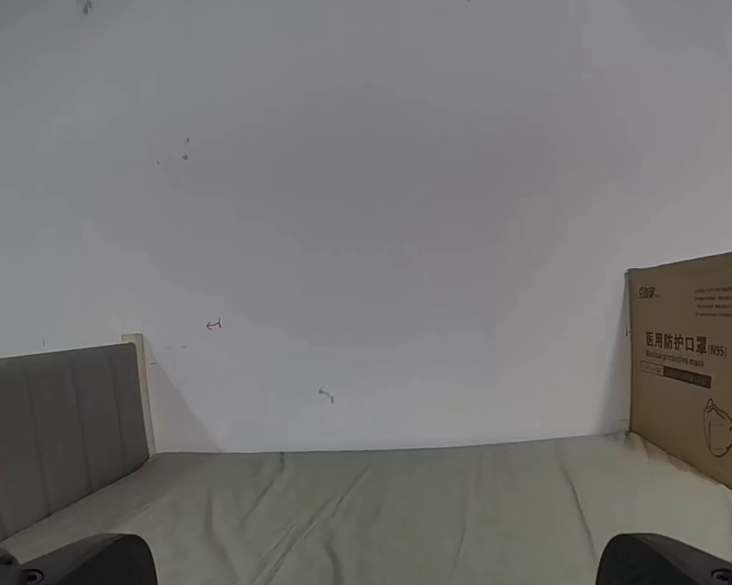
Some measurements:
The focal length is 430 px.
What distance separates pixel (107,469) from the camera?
3.2ft
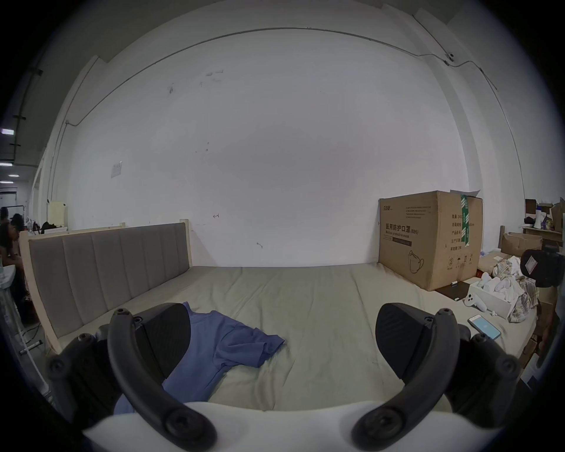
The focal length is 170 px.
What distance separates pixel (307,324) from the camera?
1.7ft
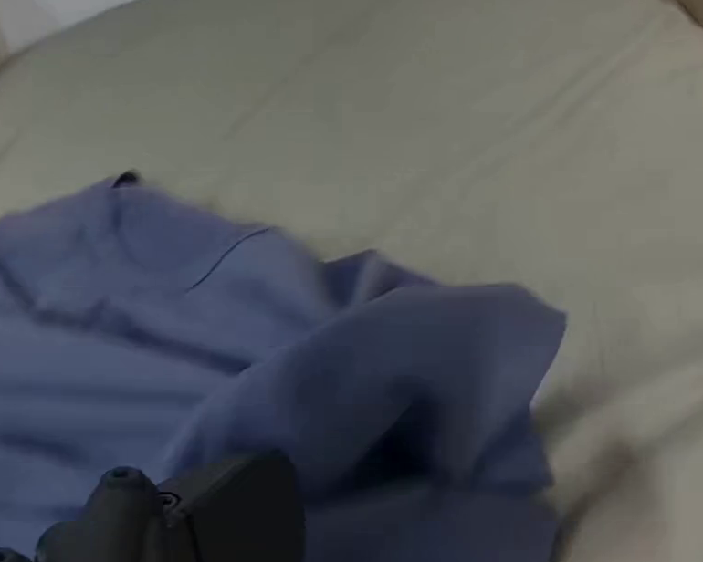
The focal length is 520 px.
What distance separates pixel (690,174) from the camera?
0.8ft
